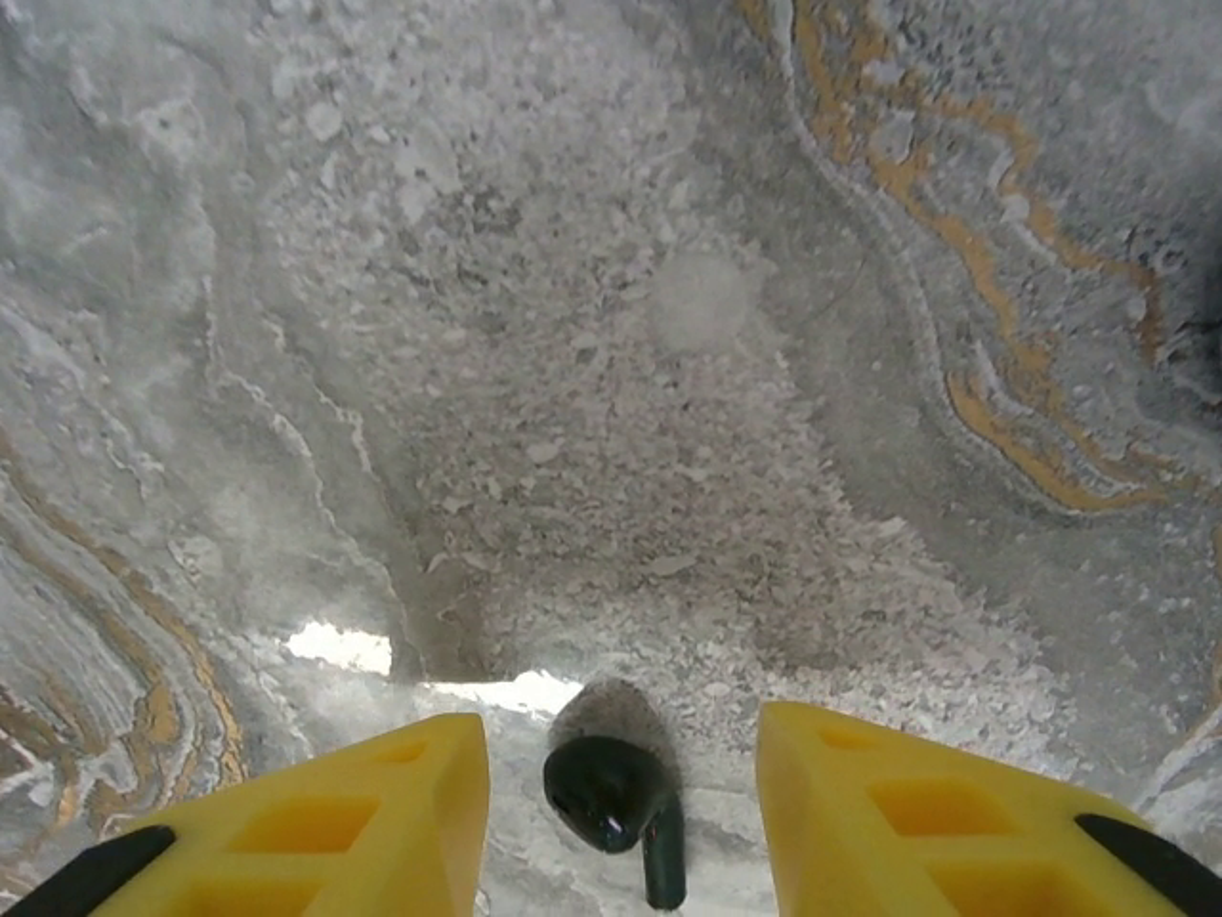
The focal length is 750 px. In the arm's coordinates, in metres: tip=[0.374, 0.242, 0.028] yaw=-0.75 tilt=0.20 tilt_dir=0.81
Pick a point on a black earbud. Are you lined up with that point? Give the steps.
Black earbud: at (608, 788)
Spot straight below the gripper: (620, 688)
Gap right in the image ≈ -0.002 m
Gap up in the image ≈ -0.008 m
Image right, in the arm's axes = (cos(yaw), sin(yaw)) = (cos(-0.75), sin(-0.75)) = (0.732, -0.682)
Image up, in the arm's axes = (-sin(yaw), cos(yaw)) = (0.682, 0.732)
Move = gap right × image right + gap up × image up = -0.002 × (0.732, -0.682) + (-0.008) × (0.682, 0.732) = (-0.007, -0.004) m
Goal = tip + move = (0.374, 0.242) + (-0.007, -0.004) = (0.367, 0.238) m
Length of the move = √((-0.007)² + (-0.004)²) = 0.008 m
Lined up (within 0.02 m)? 0.008 < 0.02, so yes
